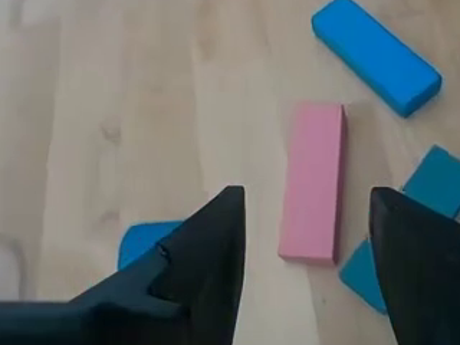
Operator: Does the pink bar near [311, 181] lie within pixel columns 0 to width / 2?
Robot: No
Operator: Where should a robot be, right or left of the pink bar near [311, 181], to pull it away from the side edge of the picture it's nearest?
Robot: Left
